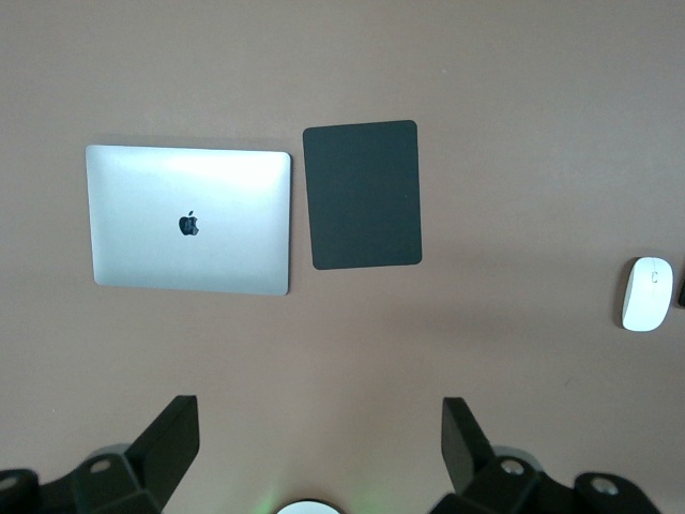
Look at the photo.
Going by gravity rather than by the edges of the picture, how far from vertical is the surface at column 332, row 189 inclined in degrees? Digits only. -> 89
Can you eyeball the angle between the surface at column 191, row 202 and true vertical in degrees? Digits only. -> 89
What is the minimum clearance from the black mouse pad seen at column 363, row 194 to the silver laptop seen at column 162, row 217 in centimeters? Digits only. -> 2.1
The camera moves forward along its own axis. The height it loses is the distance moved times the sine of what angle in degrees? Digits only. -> 80
